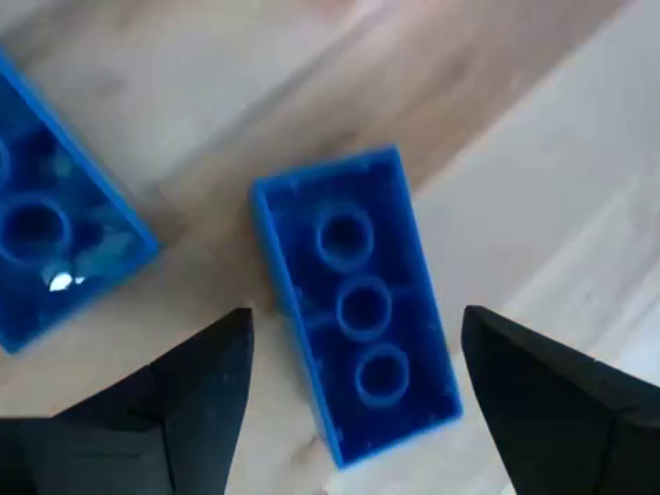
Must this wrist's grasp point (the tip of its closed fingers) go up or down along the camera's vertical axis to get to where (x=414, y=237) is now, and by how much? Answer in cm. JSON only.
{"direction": "up", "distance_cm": 2.1}

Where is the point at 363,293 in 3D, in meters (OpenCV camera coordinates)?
(0.008, 0.010, 0.101)

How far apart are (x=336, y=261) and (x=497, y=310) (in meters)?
0.066

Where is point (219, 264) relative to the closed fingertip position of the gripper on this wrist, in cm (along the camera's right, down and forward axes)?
(-3.6, -1.5, 0.2)

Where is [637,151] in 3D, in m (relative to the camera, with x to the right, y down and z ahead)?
(0.104, -0.032, 0.152)

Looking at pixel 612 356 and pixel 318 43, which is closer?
pixel 318 43

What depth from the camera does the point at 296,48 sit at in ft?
0.379

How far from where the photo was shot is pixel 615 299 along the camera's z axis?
0.151 meters

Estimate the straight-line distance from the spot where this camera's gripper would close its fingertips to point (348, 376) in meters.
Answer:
0.014

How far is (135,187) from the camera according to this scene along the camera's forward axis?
105 mm

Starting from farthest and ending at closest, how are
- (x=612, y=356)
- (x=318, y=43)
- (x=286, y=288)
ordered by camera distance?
(x=612, y=356) > (x=318, y=43) > (x=286, y=288)

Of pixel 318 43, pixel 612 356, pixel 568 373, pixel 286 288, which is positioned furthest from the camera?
pixel 612 356

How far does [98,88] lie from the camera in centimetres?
10.1

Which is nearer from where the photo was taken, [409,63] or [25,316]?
[25,316]

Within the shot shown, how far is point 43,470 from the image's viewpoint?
3.7 cm

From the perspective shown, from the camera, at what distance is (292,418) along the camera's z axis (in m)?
0.118

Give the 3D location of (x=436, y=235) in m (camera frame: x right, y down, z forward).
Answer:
(0.031, -0.003, 0.129)

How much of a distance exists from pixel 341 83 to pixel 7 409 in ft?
0.369

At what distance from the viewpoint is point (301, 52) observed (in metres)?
0.116

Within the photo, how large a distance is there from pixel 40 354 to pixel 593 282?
16.1 cm

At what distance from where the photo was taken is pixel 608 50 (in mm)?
146

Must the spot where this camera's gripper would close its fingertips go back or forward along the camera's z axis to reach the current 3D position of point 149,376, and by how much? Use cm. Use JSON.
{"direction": "back", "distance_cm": 4.0}

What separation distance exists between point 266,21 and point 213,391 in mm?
90

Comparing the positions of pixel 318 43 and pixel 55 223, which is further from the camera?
pixel 318 43

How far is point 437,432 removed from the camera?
0.132 m

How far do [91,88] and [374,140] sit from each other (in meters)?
0.071

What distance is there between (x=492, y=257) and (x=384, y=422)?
6.2 cm
